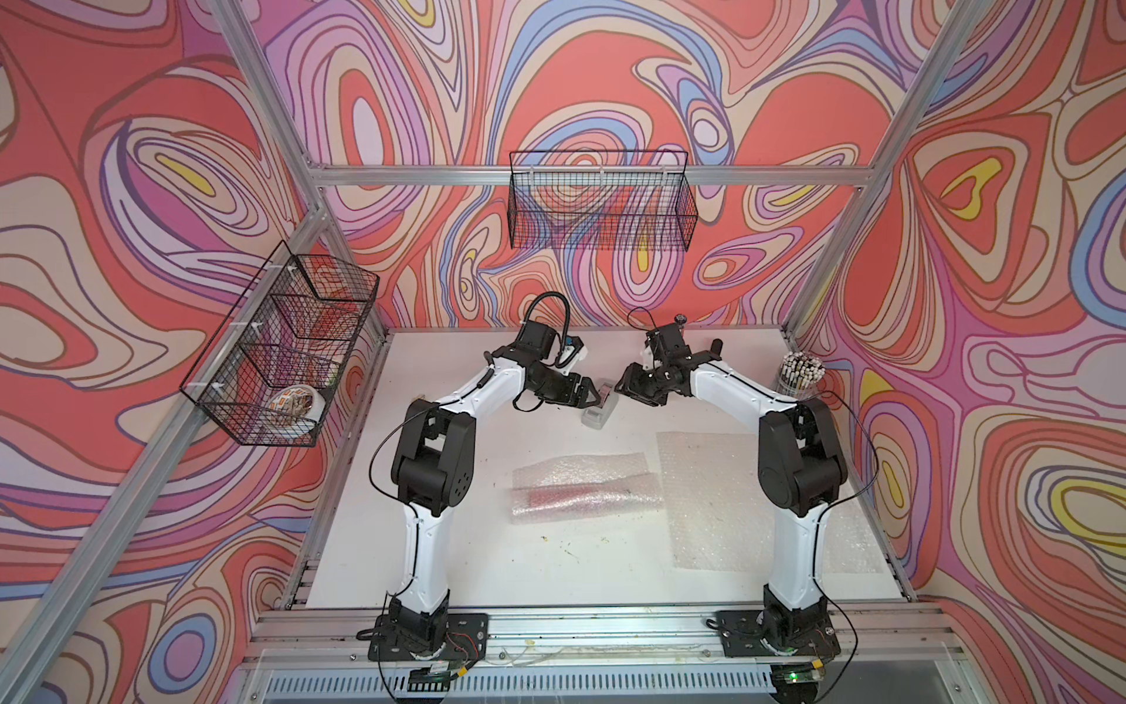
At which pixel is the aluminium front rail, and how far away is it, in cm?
(669, 658), 73.4 cm
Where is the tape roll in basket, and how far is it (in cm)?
(306, 401), 72.7 cm
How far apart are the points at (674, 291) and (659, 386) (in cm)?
42.9
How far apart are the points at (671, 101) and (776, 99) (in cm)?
20.0
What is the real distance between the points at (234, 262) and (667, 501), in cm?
91.5
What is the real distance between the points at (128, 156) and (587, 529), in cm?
90.3
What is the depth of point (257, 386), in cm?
73.7
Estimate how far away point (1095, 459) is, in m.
0.541
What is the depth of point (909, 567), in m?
0.853
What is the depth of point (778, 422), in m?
0.547
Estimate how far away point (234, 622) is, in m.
0.713
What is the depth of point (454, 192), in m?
0.965
